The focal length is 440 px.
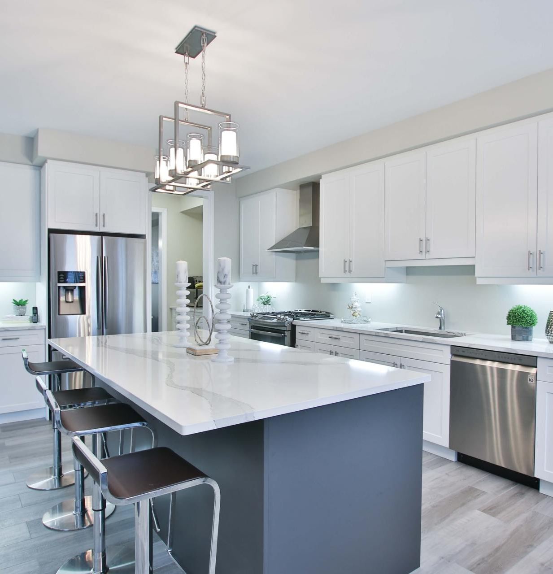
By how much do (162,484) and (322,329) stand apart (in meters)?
2.93

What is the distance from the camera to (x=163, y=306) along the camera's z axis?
270 inches

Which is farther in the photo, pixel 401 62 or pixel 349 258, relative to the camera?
pixel 349 258

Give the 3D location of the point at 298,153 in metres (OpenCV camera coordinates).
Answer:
(0.23, -1.41, 4.65)

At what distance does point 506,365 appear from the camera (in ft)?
9.23

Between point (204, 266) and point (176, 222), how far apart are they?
1638 millimetres

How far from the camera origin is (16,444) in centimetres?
352

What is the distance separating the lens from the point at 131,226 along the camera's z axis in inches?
179

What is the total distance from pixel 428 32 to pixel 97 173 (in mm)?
3256

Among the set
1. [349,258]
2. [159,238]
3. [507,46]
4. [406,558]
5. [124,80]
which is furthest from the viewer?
[159,238]

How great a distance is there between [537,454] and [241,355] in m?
1.89

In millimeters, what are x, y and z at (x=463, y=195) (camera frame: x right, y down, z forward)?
(1385, -678, 3271)

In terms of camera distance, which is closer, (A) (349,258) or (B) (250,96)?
(B) (250,96)

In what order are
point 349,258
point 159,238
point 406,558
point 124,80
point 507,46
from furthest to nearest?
point 159,238, point 349,258, point 124,80, point 507,46, point 406,558

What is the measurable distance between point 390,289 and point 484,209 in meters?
1.33

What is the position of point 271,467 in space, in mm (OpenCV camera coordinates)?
(-18, 599, 1467)

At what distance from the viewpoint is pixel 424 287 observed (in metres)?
3.96

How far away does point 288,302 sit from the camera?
18.2 feet

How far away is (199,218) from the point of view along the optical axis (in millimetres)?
7184

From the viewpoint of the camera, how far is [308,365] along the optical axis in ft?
6.95

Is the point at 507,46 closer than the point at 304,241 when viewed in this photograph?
Yes

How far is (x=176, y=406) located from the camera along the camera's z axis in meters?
1.41

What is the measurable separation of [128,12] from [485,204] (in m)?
2.53
